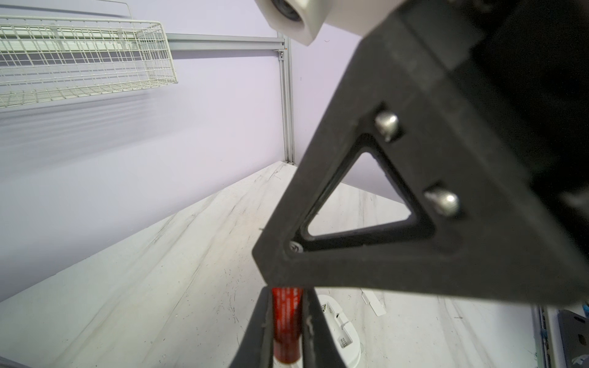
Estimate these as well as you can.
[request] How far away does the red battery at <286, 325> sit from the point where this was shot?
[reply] 7.0 centimetres from the camera.
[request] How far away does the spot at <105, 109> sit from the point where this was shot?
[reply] 43.0 centimetres from the camera.
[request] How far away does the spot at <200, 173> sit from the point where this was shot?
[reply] 62.7 centimetres from the camera.
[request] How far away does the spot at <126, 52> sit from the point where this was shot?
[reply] 41.8 centimetres from the camera.
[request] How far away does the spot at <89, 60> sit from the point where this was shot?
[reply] 38.9 centimetres from the camera.
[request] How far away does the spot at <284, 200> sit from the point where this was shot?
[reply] 7.2 centimetres from the camera.
